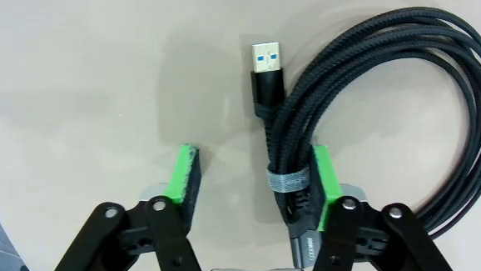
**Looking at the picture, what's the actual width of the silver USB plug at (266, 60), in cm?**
1.2 centimeters.

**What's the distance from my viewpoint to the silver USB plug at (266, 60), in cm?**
12.8 centimeters.

